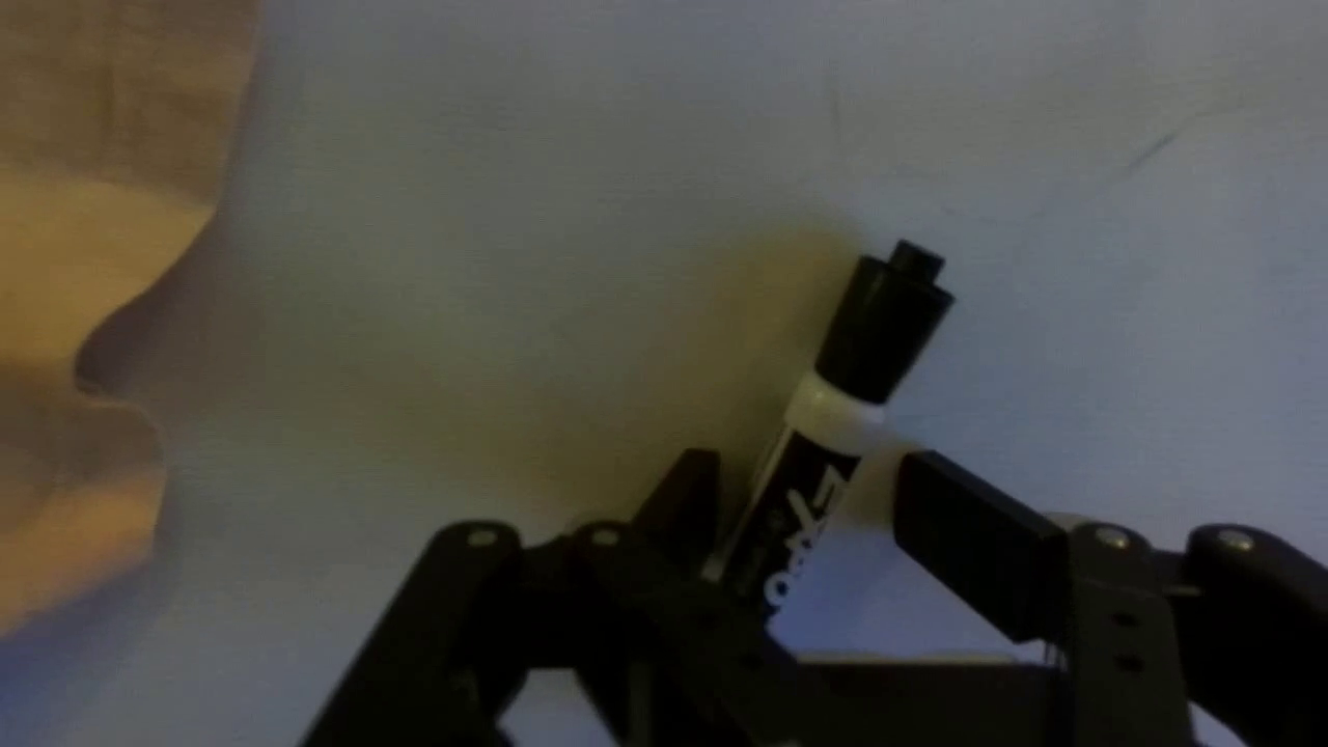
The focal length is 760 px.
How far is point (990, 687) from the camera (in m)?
0.091
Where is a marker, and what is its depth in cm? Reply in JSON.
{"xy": [896, 304], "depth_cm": 13.6}
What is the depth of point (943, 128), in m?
0.139
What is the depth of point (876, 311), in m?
0.137
